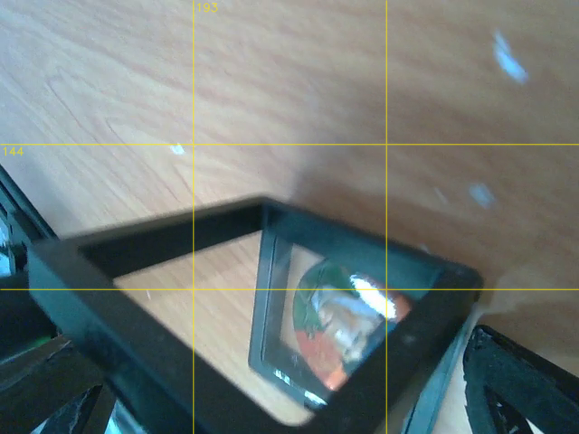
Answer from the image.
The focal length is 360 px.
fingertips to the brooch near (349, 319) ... 2.7 cm
